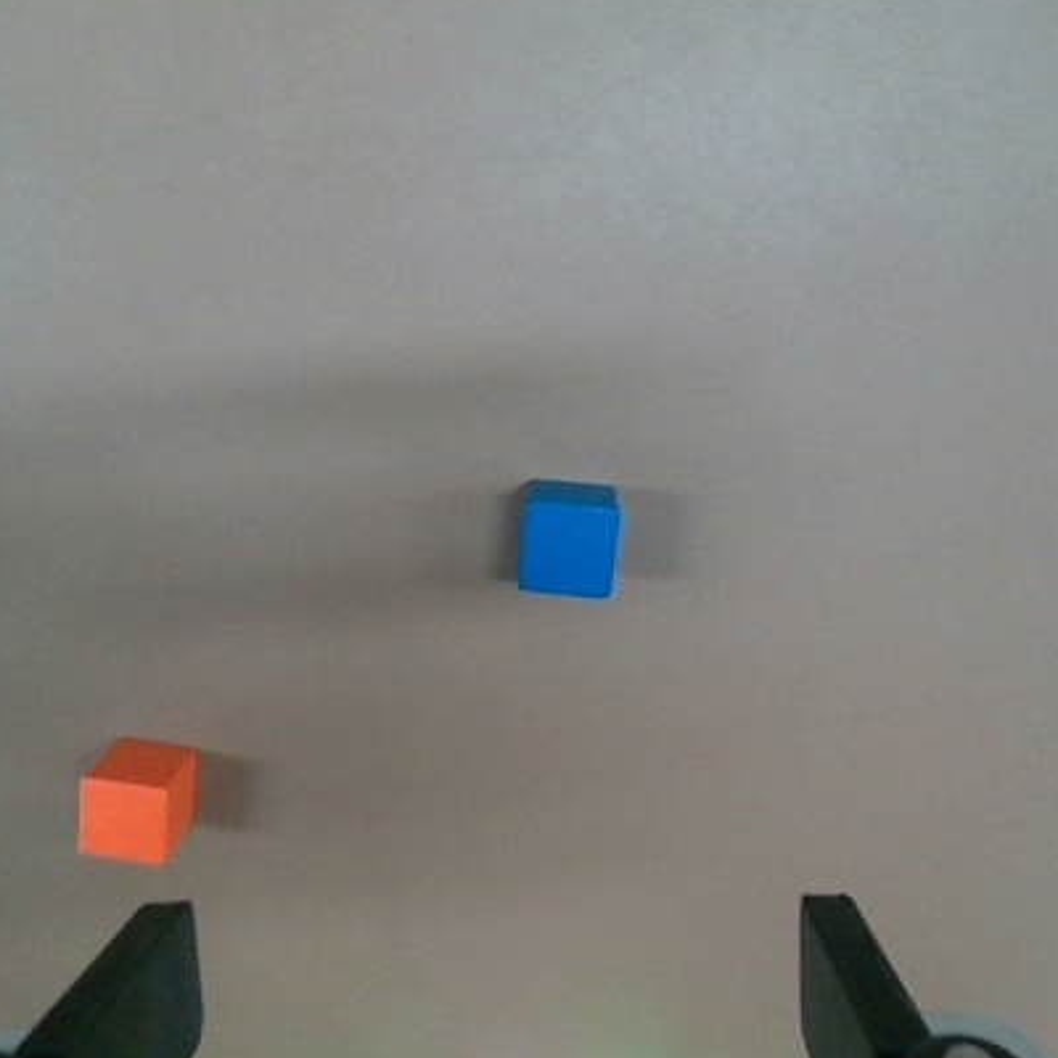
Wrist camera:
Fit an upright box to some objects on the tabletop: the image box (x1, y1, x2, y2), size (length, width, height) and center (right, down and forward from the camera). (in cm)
blue cube: [518, 479, 622, 598]; [5.5, 4.8, 4.9]; [2.2, 0.1, 55.2] cm
orange cube: [79, 738, 198, 865]; [5.3, 5.3, 5.3]; [-22.6, 15.7, 60.8] cm

